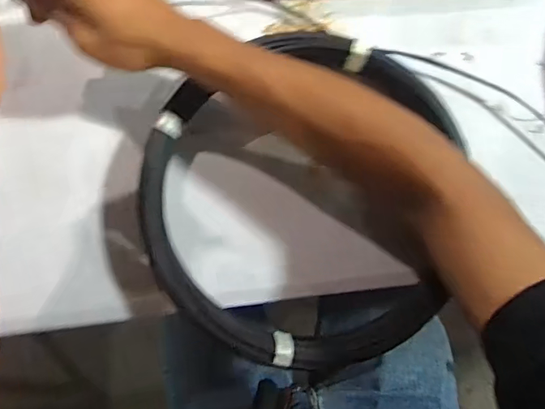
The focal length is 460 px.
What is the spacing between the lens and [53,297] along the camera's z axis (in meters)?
0.385

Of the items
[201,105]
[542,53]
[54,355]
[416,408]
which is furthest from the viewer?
[54,355]

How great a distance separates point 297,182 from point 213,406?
29.2 centimetres

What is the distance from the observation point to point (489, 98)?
430 mm

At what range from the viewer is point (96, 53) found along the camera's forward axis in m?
0.331

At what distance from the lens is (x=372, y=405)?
1.702 ft

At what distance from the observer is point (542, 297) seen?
0.857 ft

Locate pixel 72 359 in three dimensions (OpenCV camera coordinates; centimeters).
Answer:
(-44.1, 34.3, 104.0)

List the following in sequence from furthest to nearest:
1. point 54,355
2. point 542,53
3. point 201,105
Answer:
point 54,355 > point 542,53 > point 201,105

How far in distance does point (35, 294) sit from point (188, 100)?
202mm

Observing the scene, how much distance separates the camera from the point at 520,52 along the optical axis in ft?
1.455

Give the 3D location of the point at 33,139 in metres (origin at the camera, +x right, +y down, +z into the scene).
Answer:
(-0.206, -0.056, 0.409)

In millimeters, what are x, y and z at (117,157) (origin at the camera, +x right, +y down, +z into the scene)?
(-136, -41, 410)

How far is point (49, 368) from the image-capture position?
101.6 centimetres

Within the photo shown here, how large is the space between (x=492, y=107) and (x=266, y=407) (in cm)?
40.5

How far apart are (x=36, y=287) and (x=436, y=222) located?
12.56 inches

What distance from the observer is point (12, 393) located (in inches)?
38.11

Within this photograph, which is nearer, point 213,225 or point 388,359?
point 213,225

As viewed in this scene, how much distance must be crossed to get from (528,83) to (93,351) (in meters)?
1.008

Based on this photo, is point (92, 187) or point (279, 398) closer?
point (92, 187)

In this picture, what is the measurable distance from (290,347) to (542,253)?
0.621 ft

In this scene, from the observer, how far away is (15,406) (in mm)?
964

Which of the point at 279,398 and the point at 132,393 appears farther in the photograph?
the point at 132,393
